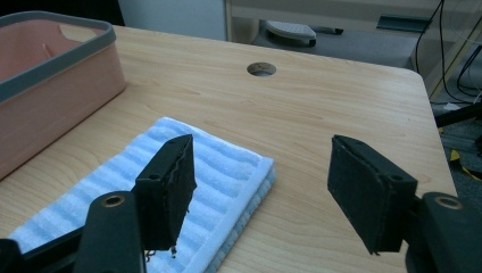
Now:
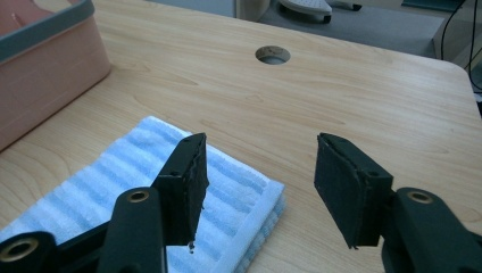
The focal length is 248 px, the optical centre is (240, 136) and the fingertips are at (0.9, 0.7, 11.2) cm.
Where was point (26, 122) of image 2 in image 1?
[61, 127]
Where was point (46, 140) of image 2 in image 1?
[77, 140]
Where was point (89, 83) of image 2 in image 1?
[109, 96]
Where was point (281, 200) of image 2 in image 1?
[272, 171]
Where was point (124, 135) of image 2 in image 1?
[144, 132]
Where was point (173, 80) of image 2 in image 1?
[179, 91]
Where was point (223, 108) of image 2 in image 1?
[222, 111]
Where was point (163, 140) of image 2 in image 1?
[176, 133]
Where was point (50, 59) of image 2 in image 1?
[82, 76]
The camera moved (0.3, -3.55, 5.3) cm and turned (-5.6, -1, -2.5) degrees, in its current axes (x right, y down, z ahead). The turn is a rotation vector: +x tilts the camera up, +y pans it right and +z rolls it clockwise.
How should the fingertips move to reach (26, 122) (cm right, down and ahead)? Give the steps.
Match in image 1: (61, 127)
Lens distortion: small
With the camera's turn undone = (61, 127) rotated by (5.6, 1, 2.5) degrees = (67, 95)
Shift in x = 67 - 26 = 41 px
Pixels from centre = 67 - 240 = -173 px
Depth = (focal length * move right - pixels from centre * move ahead) / shift = (248 * 0.3 - (-173) * 5.3) / 41 = (74.4 - (-916.9)) / 41 = 991.3 / 41 = 24.2 cm
Right of the camera: about -21.1 cm
Down from the camera: about -1.4 cm
Offset = (right, down, depth) - fingertips = (-21.1, -1.4, 24.2) - (0.9, 0.7, 11.2) = (-22.0, -2.1, 13.0) cm
Would the fingertips close on that exact spot? no
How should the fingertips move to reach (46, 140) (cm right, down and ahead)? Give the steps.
Match in image 1: (77, 140)
Lens distortion: small
With the camera's turn undone = (77, 140) rotated by (5.6, 1, 2.5) degrees = (83, 109)
Shift in x = 83 - 46 = 37 px
Pixels from centre = 83 - 240 = -157 px
Depth = (focal length * move right - pixels from centre * move ahead) / shift = (248 * 0.3 - (-157) * 5.3) / 37 = (74.4 - (-832.1)) / 37 = 906.5 / 37 = 24.5 cm
Right of the camera: about -19.4 cm
Down from the camera: about 0.4 cm
Offset = (right, down, depth) - fingertips = (-19.4, 0.4, 24.5) - (0.9, 0.7, 11.2) = (-20.3, -0.3, 13.3) cm
Would the fingertips close on that exact spot? no
